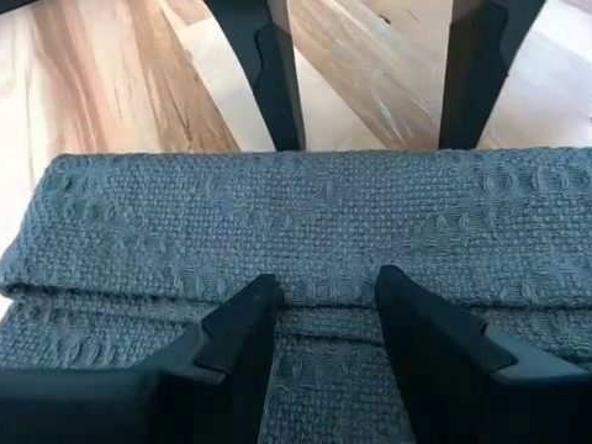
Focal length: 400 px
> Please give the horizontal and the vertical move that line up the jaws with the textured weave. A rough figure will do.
5 centimeters right, 2 centimeters up
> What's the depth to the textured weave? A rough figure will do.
10 centimeters
